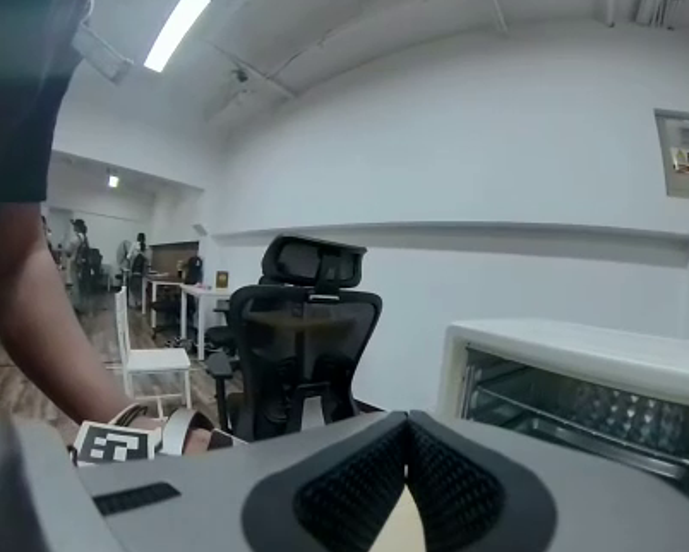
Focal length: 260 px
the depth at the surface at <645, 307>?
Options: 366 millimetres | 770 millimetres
770 millimetres
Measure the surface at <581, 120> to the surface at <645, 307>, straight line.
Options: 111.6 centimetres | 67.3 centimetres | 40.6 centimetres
111.6 centimetres
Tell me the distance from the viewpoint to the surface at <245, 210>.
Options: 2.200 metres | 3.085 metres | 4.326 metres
3.085 metres
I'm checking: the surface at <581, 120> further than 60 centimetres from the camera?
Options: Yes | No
Yes
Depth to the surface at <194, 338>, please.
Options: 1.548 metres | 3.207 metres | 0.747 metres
3.207 metres
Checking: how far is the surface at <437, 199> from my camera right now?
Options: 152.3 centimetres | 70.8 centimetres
152.3 centimetres
